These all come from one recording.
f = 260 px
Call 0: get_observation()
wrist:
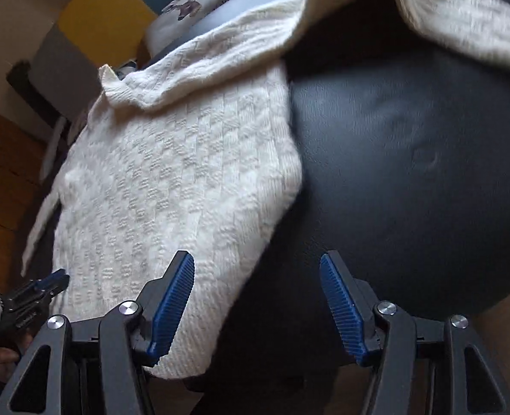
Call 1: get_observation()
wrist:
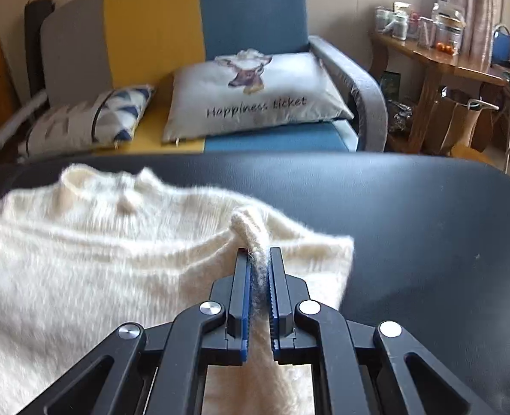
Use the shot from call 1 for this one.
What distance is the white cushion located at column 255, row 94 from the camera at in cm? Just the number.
67.8

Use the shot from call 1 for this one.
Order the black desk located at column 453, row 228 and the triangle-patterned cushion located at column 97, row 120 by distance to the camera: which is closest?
black desk

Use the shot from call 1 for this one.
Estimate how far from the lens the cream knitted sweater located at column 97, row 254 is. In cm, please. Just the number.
20.5

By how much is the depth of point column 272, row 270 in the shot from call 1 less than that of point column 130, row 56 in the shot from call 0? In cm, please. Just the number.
84.6

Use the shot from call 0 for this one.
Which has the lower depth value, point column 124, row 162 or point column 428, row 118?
point column 428, row 118

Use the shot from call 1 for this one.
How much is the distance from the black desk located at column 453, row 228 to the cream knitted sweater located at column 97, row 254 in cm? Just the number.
35.6

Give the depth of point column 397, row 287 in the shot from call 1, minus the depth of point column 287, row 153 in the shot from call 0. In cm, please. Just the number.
4.2

